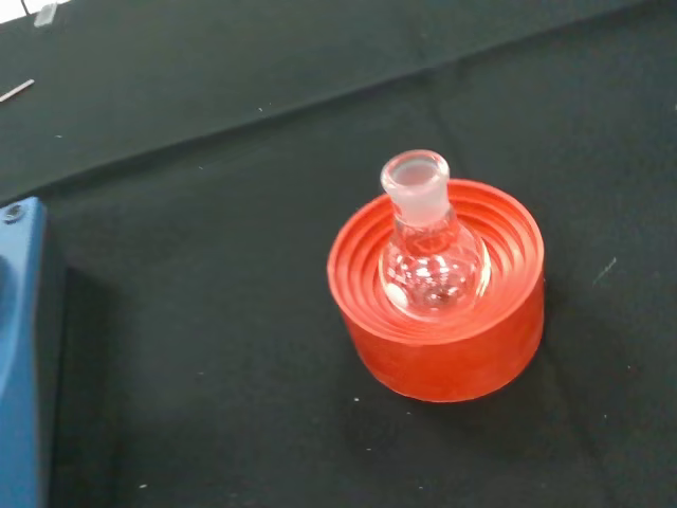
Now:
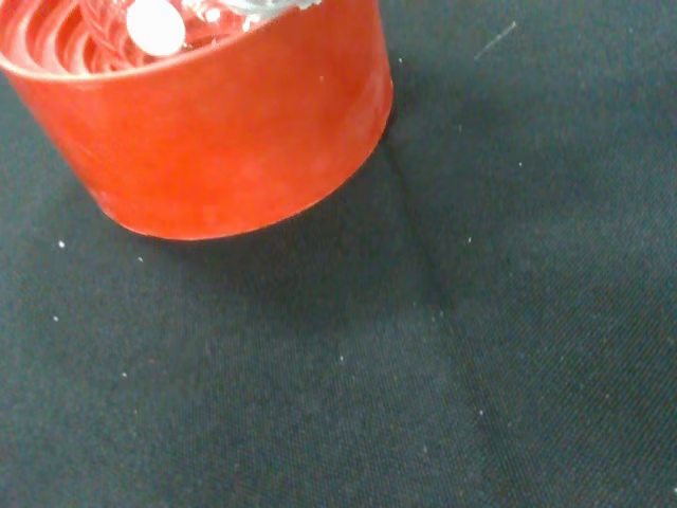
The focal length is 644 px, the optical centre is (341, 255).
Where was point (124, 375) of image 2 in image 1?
[420, 487]
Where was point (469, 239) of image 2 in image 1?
[605, 415]
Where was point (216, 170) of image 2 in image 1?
[463, 375]
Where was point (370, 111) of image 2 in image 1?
[538, 329]
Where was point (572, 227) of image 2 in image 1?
[661, 411]
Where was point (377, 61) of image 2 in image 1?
[542, 302]
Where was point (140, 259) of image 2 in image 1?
[408, 413]
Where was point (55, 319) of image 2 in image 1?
[368, 449]
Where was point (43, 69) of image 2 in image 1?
[371, 320]
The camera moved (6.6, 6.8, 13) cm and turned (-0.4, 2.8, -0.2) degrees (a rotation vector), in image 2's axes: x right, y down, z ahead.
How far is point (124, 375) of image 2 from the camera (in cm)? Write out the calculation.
In image 1: (420, 487)
Lens distortion: small
Without the rotation = (420, 487) rotated by (0.4, -2.8, 0.2) degrees = (387, 481)
Parallax in x = 387 - 124 = 263 px
Pixels from centre = 387 - 341 = 46 px
Depth = (focal length · move right - pixels from centre · move ahead) / parallax = (644 · 6.6 - 46 · 13) / 263 = (4250.4 - 598) / 263 = 3652.4 / 263 = 13.9 cm
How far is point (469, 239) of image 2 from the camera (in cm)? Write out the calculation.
In image 1: (605, 415)
Lens distortion: small
Without the rotation = (605, 415) rotated by (0.4, -2.8, 0.2) degrees = (568, 408)
Parallax in y = 408 - 239 = 169 px
Pixels from centre = 408 - 255 = 153 px
Depth = (focal length · move down - pixels from centre · move ahead) / parallax = (644 · 6.8 - 153 · 13) / 169 = (4379.2 - 1989) / 169 = 2390.2 / 169 = 14.1 cm
